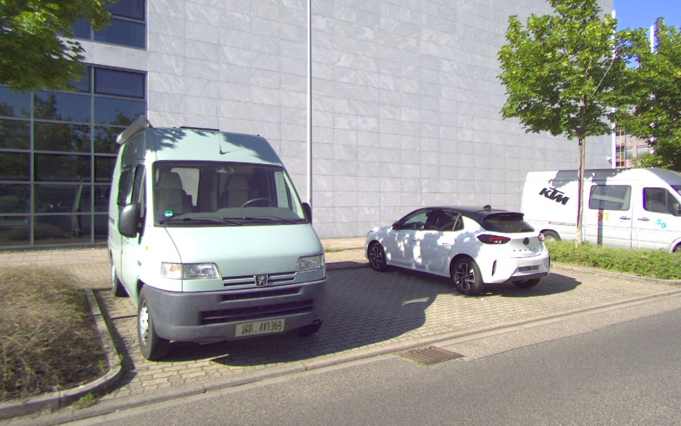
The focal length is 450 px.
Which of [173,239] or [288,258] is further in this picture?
[288,258]

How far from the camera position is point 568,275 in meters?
9.50

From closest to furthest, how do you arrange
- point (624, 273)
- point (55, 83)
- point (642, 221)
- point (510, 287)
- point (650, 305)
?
point (55, 83), point (650, 305), point (510, 287), point (624, 273), point (642, 221)

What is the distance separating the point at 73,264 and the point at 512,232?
29.2 feet

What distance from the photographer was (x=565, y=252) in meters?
11.4

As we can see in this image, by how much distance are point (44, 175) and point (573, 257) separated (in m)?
14.2

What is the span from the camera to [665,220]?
11.2 m

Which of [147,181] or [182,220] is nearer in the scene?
[182,220]

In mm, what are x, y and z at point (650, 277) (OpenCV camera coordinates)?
(6183, 1233, 9375)

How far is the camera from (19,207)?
12145mm

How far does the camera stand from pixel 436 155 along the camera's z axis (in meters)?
20.8

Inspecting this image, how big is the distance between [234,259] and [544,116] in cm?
1039

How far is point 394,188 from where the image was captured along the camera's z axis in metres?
19.4

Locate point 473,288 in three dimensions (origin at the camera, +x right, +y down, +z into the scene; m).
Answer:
(2.25, 1.23, 7.83)

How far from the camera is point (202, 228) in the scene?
4368 millimetres

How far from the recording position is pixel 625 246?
426 inches

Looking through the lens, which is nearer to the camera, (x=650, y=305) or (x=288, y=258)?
(x=288, y=258)

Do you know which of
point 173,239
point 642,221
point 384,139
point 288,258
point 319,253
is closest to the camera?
point 173,239

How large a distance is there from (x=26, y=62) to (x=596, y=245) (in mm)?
11764

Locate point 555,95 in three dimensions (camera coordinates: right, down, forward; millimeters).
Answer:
(5130, -2710, 10954)

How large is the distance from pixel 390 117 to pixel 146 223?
629 inches

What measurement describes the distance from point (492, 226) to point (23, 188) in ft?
40.1

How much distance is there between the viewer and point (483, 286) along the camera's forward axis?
822 cm
